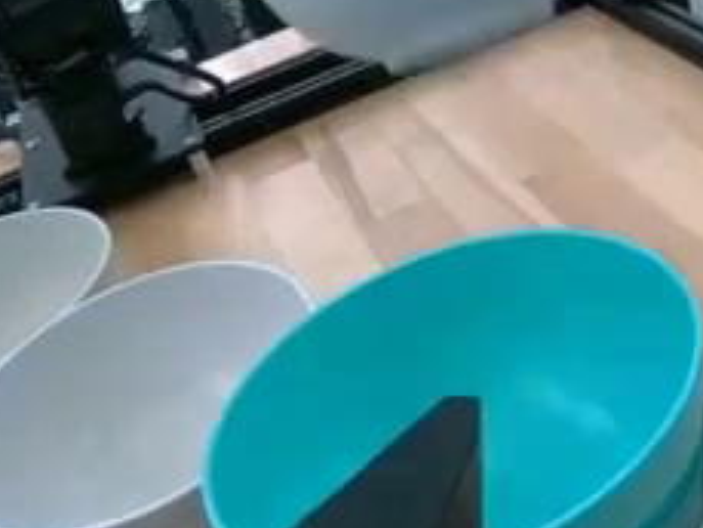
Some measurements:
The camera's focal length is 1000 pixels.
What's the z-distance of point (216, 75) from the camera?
84.0 centimetres

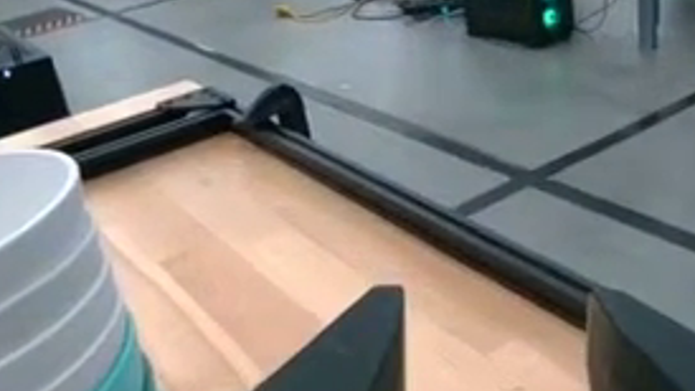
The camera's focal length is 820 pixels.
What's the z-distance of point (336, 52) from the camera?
421.1 centimetres

